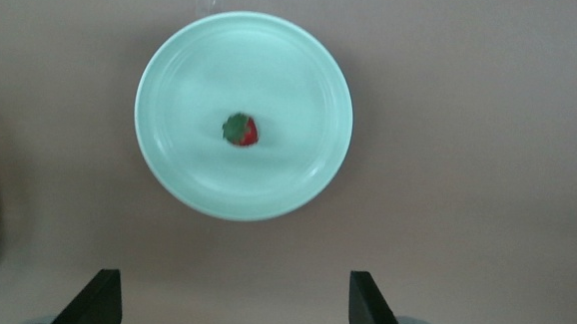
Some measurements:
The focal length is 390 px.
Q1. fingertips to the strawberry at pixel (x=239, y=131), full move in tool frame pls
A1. Left: 10 millimetres, up: 47 millimetres, forward: 190 millimetres.

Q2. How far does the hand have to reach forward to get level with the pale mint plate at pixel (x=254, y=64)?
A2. Around 198 millimetres.

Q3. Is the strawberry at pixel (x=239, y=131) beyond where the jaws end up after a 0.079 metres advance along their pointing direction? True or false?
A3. True.

